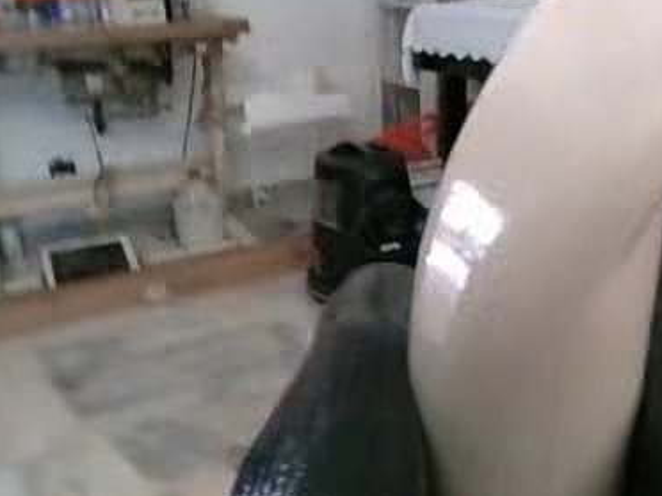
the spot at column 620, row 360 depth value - 5.8 centimetres
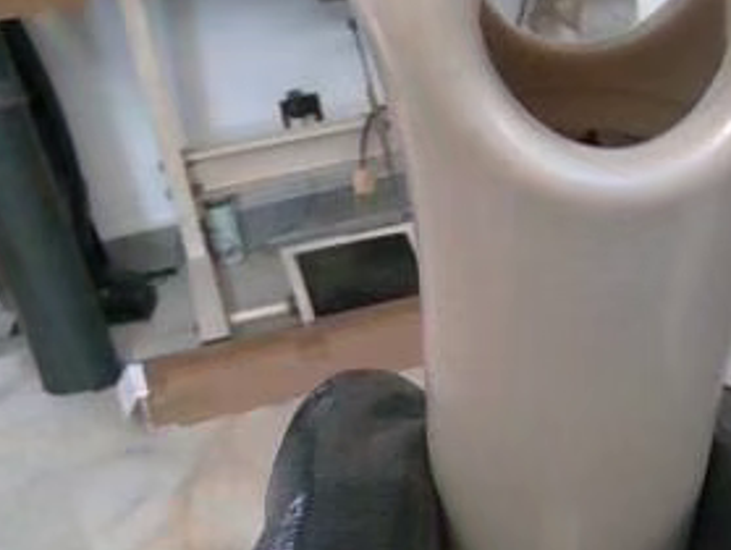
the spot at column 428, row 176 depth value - 6.4 centimetres
